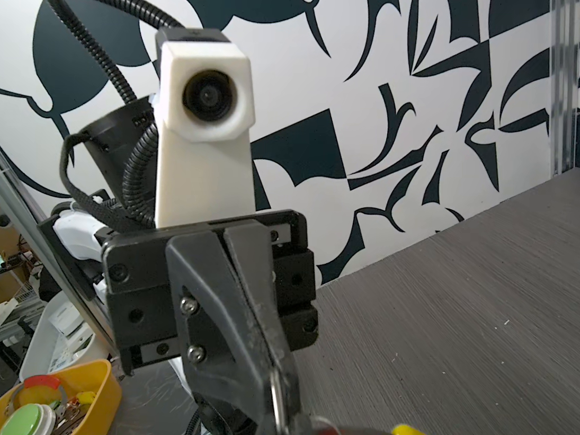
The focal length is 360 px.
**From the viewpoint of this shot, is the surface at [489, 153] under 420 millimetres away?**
No

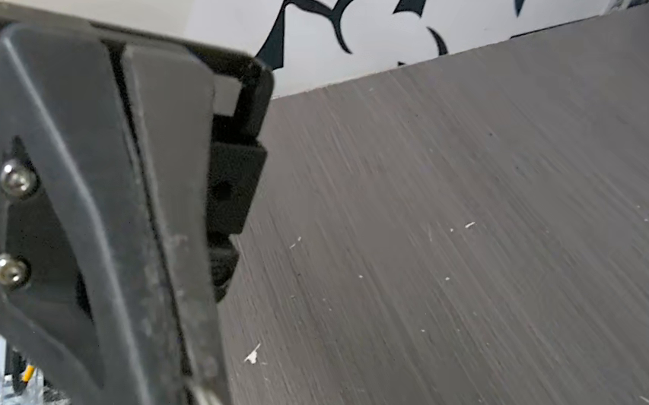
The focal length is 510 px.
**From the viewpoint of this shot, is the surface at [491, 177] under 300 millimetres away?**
No

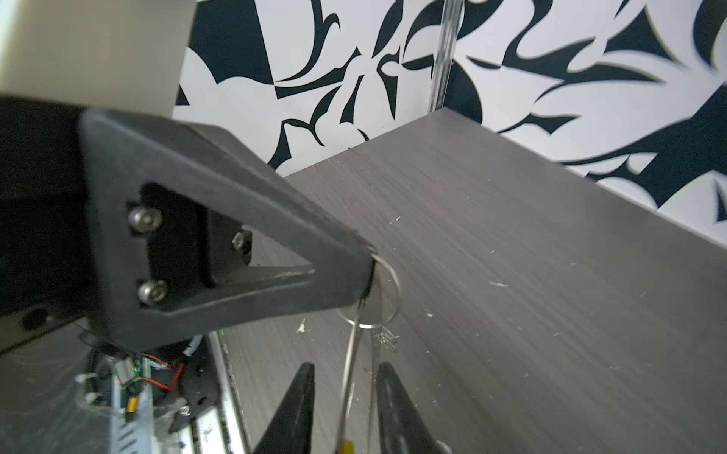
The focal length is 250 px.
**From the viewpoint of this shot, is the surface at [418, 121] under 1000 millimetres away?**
Yes

